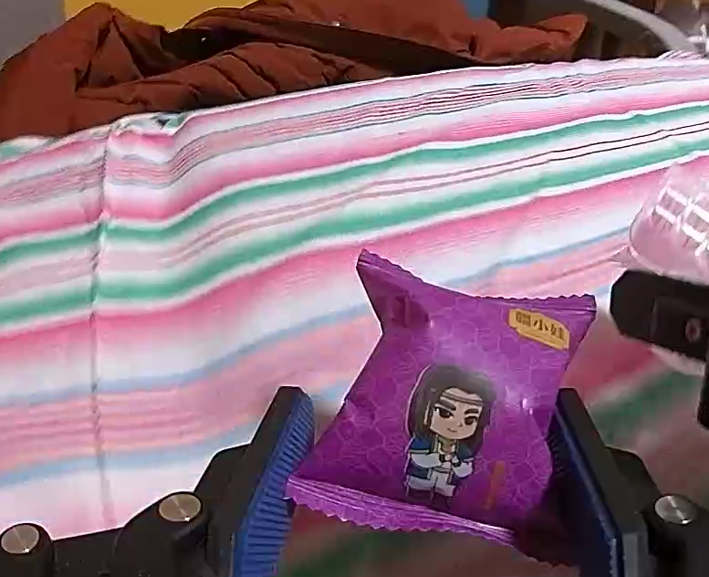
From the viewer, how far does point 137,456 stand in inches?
6.26

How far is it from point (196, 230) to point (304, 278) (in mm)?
66

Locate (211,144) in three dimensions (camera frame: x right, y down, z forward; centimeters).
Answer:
(-8.6, -8.3, 31.7)

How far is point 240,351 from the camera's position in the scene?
0.193m

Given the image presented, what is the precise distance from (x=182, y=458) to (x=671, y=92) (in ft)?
1.432

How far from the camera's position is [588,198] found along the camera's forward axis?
26.5cm

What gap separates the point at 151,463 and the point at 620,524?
0.441 ft

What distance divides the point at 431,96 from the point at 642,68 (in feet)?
0.744

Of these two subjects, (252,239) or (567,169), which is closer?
(252,239)

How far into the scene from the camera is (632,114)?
0.347m

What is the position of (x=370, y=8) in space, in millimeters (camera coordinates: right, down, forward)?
(10, -266, 489)

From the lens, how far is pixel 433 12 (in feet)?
1.651

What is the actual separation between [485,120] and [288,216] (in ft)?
0.505

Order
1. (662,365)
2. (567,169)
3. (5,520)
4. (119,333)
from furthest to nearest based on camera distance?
(567,169) > (119,333) > (662,365) > (5,520)

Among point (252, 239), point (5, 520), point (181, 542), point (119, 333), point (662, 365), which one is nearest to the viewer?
point (181, 542)

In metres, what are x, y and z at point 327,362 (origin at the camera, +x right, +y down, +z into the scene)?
(-0.009, 0.025, 0.185)

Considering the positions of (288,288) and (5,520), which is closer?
(5,520)

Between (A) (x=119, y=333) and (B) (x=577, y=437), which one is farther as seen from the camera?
(A) (x=119, y=333)

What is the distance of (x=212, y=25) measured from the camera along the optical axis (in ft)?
1.541

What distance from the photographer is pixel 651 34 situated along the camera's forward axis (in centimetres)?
62.0

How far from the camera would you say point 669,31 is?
625mm

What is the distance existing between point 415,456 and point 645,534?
44mm

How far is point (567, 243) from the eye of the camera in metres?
0.235
